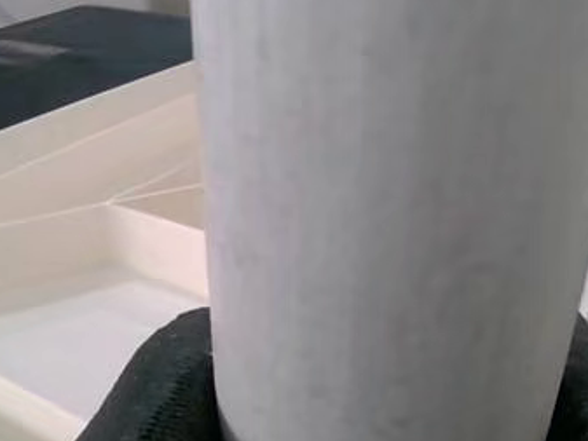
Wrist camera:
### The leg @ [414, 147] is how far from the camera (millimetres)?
The camera is 52 millimetres from the leg @ [414, 147].

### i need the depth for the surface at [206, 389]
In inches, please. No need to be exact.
It's about 3 inches away.

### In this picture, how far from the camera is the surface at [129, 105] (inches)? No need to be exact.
It's 15 inches away.

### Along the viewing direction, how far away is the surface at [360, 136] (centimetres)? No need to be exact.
Looks like 5 centimetres.

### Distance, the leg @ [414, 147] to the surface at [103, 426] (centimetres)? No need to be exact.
They're about 4 centimetres apart.

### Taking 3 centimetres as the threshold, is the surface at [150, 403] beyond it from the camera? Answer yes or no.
Yes

